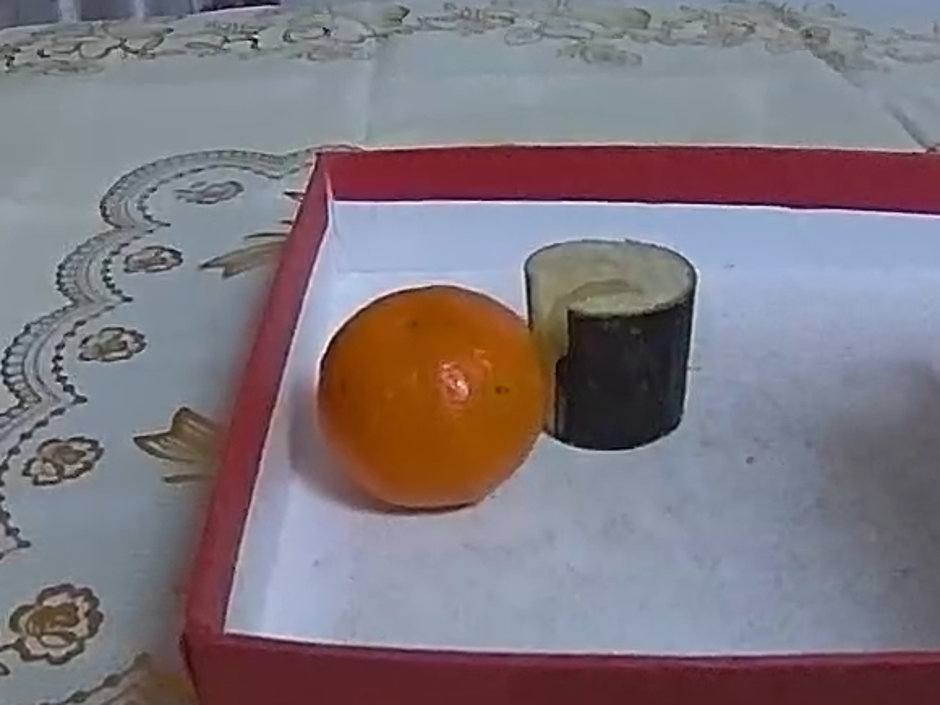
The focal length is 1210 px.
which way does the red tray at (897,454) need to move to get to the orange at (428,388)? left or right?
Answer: Left
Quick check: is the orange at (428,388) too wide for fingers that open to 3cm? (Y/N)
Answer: Y
